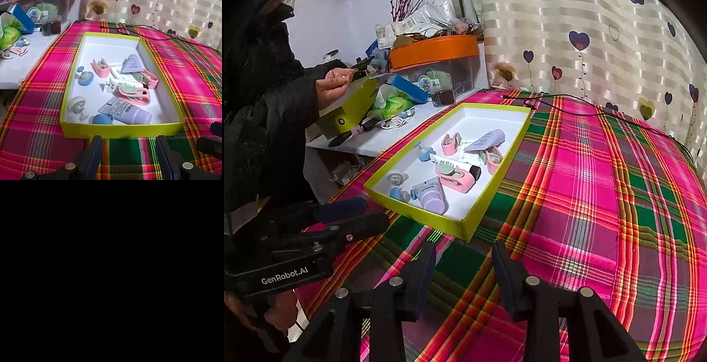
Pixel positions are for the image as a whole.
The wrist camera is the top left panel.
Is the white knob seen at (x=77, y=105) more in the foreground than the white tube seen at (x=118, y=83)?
Yep.
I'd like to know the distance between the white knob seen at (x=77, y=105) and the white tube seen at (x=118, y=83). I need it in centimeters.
Approximately 7.1cm.
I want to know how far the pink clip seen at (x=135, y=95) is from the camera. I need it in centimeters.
Approximately 20.4cm.
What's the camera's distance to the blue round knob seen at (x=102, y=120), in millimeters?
Approximately 161mm.
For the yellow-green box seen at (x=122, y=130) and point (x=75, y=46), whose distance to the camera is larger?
Point (x=75, y=46).
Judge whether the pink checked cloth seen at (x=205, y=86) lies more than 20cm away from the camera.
Yep.
